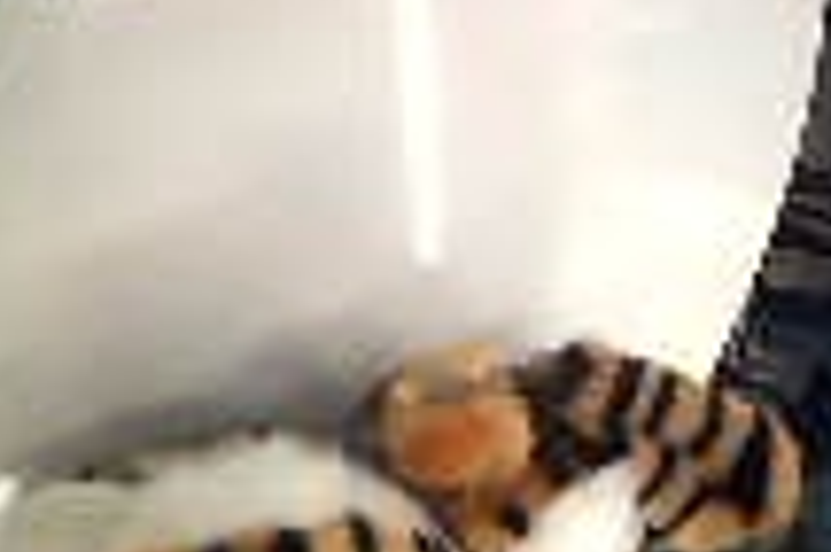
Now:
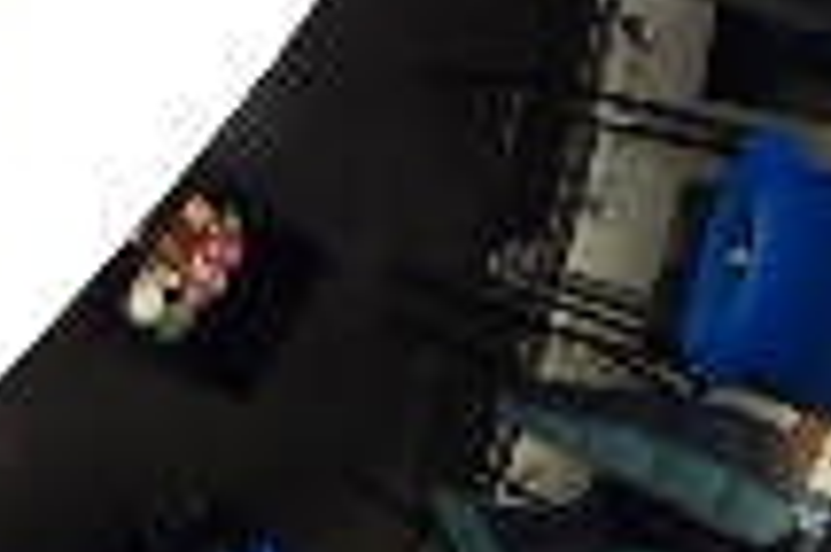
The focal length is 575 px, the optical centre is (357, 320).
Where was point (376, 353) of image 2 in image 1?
hidden
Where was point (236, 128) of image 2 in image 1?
hidden
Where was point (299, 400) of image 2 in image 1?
hidden
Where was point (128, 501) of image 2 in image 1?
hidden
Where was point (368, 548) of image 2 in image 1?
hidden
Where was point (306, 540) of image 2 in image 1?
hidden
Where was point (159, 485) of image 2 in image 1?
hidden
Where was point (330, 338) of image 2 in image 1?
hidden
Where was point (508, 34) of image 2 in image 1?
out of view
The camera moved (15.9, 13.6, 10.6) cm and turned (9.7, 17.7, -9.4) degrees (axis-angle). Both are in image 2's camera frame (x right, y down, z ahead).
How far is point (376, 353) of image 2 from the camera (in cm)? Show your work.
Same point in image 1: hidden, so can't triangulate
Estimated depth: about 156.3 cm
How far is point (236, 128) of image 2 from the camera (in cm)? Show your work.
Same point in image 1: hidden, so can't triangulate
Estimated depth: about 106.1 cm
